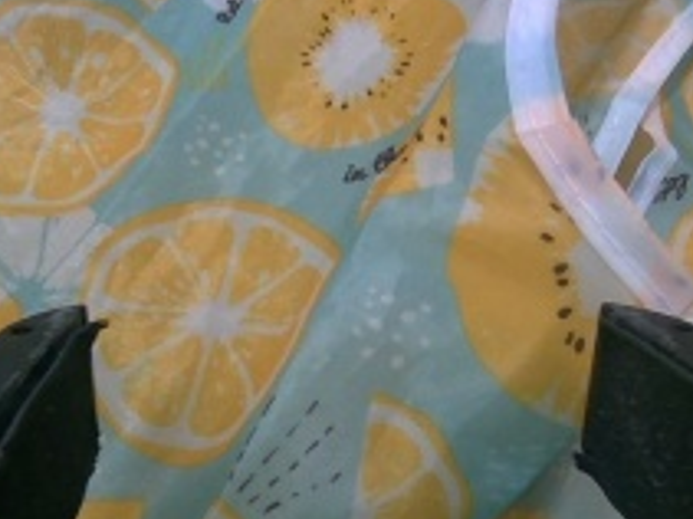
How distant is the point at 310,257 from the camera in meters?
0.140

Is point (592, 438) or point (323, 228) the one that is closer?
point (592, 438)

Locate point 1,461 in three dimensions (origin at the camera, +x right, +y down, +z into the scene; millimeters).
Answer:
(-33, 19, 64)

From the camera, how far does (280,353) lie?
0.130 meters

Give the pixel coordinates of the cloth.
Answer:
(247, 149)

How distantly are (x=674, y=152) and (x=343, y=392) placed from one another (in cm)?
11.1

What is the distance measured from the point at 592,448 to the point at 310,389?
0.042m

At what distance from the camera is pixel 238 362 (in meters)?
0.129

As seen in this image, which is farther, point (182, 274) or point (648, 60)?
point (648, 60)

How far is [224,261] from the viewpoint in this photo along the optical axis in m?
0.140

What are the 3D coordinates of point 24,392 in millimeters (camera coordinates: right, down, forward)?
(-34, 14, 72)

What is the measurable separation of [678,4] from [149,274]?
5.64 inches

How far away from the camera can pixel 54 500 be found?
3.11 inches

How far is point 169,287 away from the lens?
0.138 meters

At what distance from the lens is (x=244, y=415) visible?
0.406 feet

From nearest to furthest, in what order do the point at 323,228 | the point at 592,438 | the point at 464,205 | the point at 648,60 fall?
the point at 592,438
the point at 464,205
the point at 323,228
the point at 648,60

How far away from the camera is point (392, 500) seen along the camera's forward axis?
107 millimetres

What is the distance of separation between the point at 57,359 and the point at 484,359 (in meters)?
0.062
